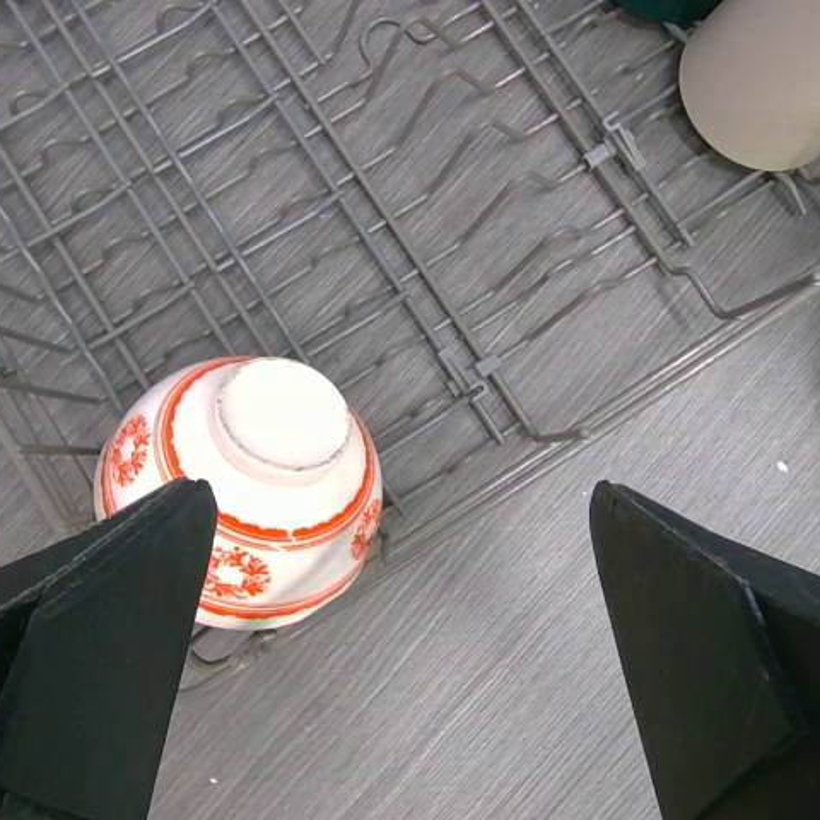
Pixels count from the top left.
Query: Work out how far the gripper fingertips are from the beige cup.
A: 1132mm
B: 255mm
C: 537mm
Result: B
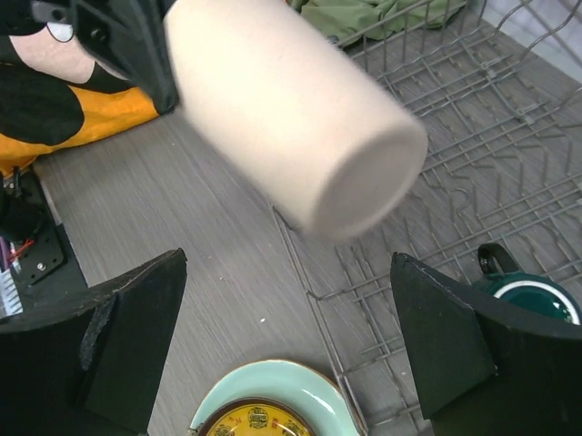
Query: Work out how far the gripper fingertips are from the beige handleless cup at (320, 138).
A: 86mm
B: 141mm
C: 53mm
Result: C
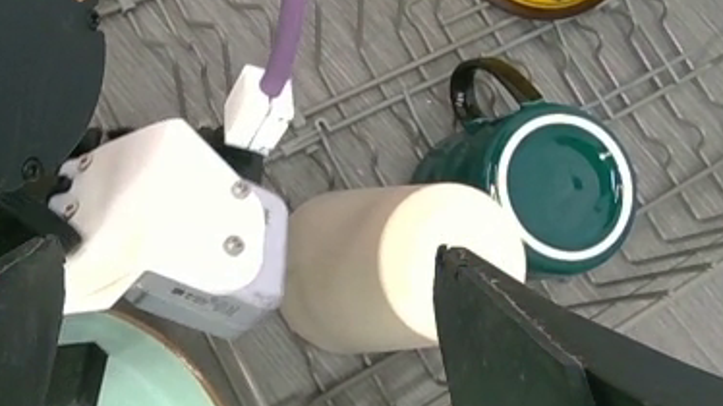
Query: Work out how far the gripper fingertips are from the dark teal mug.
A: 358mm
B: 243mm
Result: B
